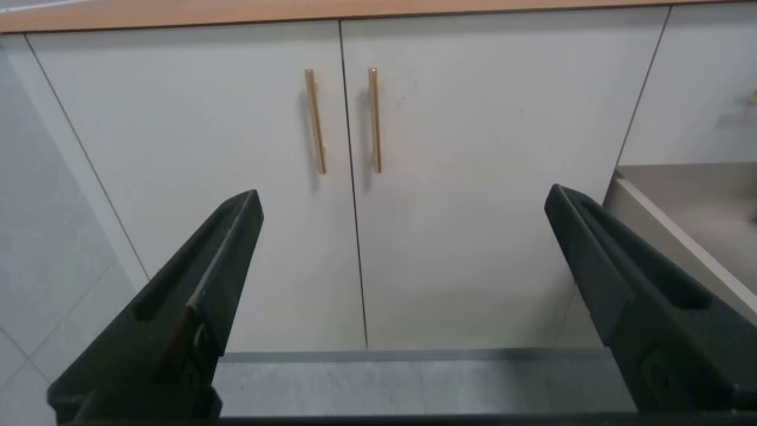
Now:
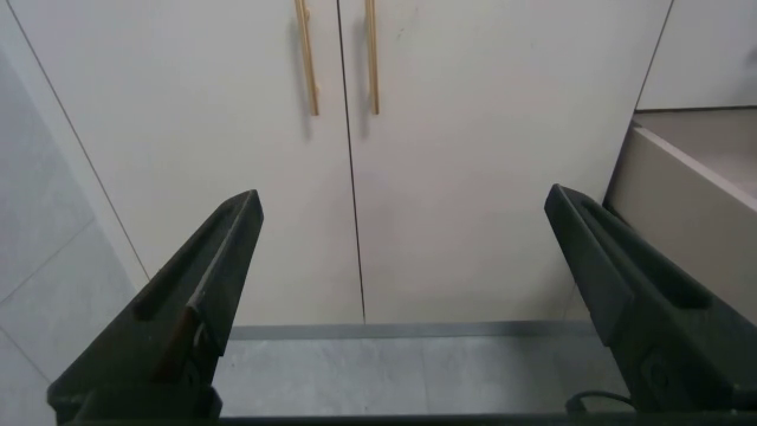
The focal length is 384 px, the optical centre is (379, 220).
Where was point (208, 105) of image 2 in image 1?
[224, 162]
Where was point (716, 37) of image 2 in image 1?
[689, 104]
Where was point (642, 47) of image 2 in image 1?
[622, 113]
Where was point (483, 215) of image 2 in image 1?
[477, 256]
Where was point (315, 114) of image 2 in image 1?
[322, 169]
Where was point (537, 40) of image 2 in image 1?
[526, 107]
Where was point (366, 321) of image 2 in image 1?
[367, 347]
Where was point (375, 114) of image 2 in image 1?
[378, 172]
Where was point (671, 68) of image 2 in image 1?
[649, 129]
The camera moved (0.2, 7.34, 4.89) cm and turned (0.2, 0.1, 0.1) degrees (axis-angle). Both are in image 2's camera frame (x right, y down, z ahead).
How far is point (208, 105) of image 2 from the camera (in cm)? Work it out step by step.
In image 1: (224, 162)
Lens distortion: small
Corrected for the turn = (224, 162) rotated by (-0.2, -0.1, -0.1) degrees = (223, 164)
Shift in y = 164 - 105 = 59 px
Pixels from centre = 164 - 220 = -56 px
Depth = (focal length · move down - pixels from centre · move ahead) / shift = (384 · 7.34 - (-56) · 4.89) / 59 = (2818.56 - (-273.84)) / 59 = 3092.4 / 59 = 52.4 cm
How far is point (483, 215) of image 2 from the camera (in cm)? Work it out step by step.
In image 1: (477, 256)
Lens distortion: small
Corrected for the turn = (477, 256) rotated by (-0.2, -0.1, -0.1) degrees = (476, 257)
Shift in y = 257 - 215 = 42 px
Pixels from centre = 257 - 220 = 37 px
Depth = (focal length · move down - pixels from centre · move ahead) / shift = (384 · 7.34 - 37 · 4.89) / 42 = (2818.56 - 180.93) / 42 = 2637.63 / 42 = 62.8 cm
